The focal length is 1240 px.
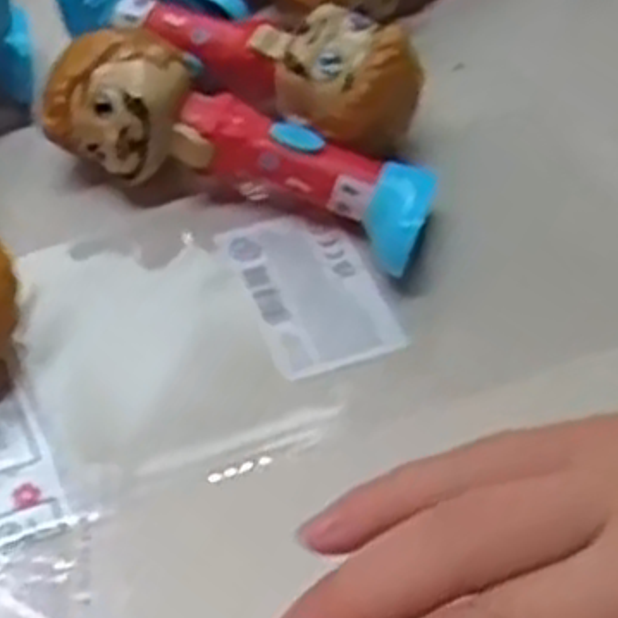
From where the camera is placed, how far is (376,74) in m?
0.380

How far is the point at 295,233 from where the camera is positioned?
1.287 ft

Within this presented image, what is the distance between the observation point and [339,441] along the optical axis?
1.137ft

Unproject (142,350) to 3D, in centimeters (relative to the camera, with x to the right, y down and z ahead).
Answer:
(-4.9, 1.2, 36.6)

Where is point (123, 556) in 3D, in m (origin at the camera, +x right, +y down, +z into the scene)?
(-0.048, 0.065, 0.319)

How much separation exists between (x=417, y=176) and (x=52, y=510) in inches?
5.84

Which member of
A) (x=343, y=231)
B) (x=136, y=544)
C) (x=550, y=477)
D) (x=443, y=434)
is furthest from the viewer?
(x=343, y=231)

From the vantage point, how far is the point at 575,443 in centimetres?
25.7

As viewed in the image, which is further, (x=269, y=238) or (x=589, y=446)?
(x=269, y=238)

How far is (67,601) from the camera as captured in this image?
0.310 metres

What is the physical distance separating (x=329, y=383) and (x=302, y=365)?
0.010m

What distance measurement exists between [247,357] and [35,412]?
0.207 ft

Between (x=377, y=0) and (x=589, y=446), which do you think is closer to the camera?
(x=589, y=446)

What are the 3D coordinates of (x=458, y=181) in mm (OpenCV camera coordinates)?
(49, -41, 417)

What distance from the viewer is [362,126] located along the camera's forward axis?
0.388 m

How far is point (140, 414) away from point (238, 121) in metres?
0.097

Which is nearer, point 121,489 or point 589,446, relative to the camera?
point 589,446

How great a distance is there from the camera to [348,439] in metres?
0.347

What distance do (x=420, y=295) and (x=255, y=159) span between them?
65 mm

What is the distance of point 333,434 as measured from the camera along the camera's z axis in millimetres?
347

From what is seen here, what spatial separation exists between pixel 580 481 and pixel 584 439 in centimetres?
1.3

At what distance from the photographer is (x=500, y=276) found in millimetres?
408

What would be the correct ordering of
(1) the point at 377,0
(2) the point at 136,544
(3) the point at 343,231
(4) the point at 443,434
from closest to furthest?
(2) the point at 136,544
(4) the point at 443,434
(3) the point at 343,231
(1) the point at 377,0
